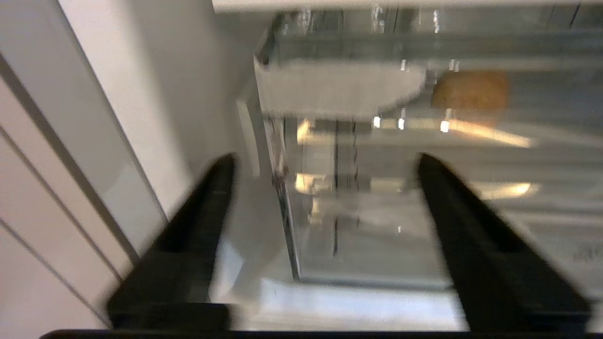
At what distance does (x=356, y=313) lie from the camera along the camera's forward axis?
7.57 inches

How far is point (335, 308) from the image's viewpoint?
0.639 feet

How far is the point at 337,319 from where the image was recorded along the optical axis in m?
0.193

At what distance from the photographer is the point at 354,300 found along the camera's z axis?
0.194 meters

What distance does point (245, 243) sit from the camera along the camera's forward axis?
231 mm

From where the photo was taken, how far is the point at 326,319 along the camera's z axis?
0.635ft

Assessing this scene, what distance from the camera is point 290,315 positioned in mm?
195
